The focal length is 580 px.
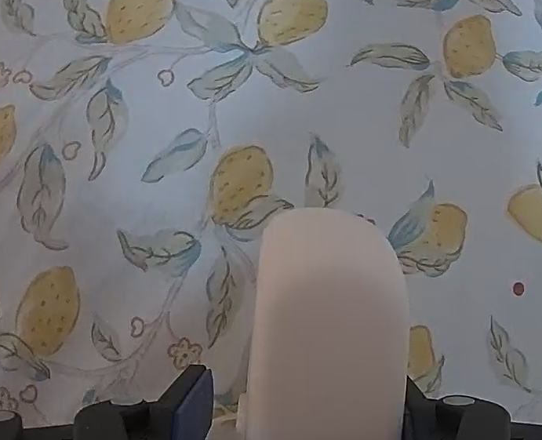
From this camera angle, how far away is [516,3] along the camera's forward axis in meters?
0.292

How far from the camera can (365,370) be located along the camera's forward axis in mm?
113

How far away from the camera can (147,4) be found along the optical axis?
28.1 centimetres

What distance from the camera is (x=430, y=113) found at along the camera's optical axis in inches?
10.84

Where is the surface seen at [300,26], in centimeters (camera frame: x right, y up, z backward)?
(1.4, 9.9, -28.2)

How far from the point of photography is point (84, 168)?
0.260 m

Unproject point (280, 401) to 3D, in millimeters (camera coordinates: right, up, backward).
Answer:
(2, -37, -113)

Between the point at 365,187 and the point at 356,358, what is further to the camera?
the point at 365,187

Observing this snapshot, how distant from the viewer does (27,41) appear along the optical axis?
10.82 inches

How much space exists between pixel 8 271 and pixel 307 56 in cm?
17.8

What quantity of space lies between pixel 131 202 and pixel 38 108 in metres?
0.071

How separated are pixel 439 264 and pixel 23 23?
0.246 metres

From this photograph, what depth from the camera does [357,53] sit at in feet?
0.921

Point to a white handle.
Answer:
(332, 329)

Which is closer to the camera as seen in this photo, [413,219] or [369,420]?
[369,420]

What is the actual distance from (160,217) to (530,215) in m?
0.178

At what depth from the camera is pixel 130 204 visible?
0.258m

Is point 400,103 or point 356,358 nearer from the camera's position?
point 356,358
